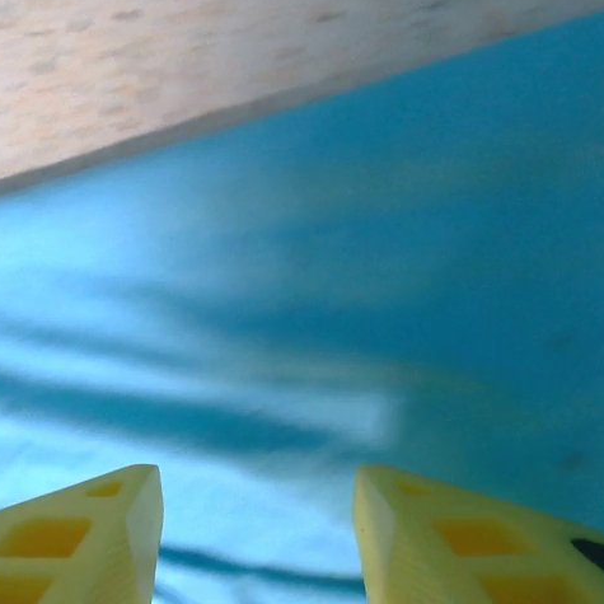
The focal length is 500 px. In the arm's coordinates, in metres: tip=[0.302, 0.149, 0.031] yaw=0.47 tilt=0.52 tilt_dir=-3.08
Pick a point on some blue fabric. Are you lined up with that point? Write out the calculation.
Blue fabric: pixel (324, 286)
Spot straight below the gripper: (301, 436)
Error right in the image ≈ 0.006 m
Error up in the image ≈ 0.035 m
Image right, in the arm's axes = (cos(yaw), sin(yaw)) = (cos(0.47), sin(0.47)) = (0.892, 0.453)
Image up, in the arm's axes = (-sin(yaw), cos(yaw)) = (-0.453, 0.892)
Move = error right · image right + error up · image up = 0.006 · (0.892, 0.453) + 0.035 · (-0.453, 0.892) = (-0.011, 0.034) m
Goal = tip + move = (0.302, 0.149) + (-0.011, 0.034) = (0.291, 0.183) m
Length of the move = √((-0.011)² + 0.034²) = 0.036 m
Lined up (within 0.02 m)? 0.036 ≥ 0.02, so no
